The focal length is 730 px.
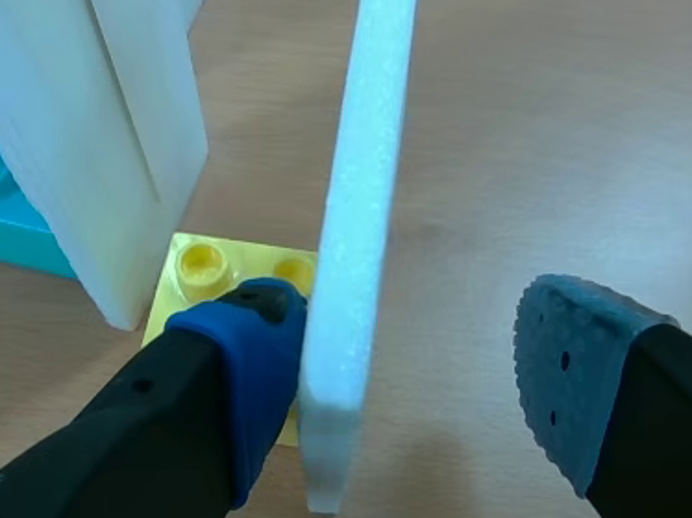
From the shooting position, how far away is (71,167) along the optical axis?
0.101m

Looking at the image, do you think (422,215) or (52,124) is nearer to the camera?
(52,124)

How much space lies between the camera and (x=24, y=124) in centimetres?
8.7

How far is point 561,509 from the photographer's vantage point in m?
0.133

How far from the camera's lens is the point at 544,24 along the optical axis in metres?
0.187

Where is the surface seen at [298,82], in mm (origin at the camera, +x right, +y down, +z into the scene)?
(-11, -42, 173)

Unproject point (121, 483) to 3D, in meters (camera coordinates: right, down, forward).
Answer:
(-0.026, 0.026, 0.082)

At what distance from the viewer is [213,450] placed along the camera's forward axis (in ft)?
0.355

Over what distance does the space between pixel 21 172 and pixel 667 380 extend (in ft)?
0.296

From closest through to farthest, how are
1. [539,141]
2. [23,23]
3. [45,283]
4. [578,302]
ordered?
[23,23] → [578,302] → [45,283] → [539,141]

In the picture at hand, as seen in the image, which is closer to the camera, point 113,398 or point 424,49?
point 113,398

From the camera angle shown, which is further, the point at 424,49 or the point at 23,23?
the point at 424,49

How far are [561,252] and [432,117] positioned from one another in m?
0.044

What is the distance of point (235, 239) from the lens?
6.04 inches

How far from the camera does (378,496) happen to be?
0.433 feet

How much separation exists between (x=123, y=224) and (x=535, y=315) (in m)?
0.075

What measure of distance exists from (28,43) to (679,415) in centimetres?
9.3

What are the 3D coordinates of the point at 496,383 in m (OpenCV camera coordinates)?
(0.030, 0.025, 0.143)

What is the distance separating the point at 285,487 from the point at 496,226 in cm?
7.1

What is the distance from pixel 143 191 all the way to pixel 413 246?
0.190 feet

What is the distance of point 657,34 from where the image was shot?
188 millimetres

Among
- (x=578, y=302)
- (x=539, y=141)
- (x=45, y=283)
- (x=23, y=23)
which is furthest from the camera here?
(x=539, y=141)

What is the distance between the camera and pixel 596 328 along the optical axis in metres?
0.113
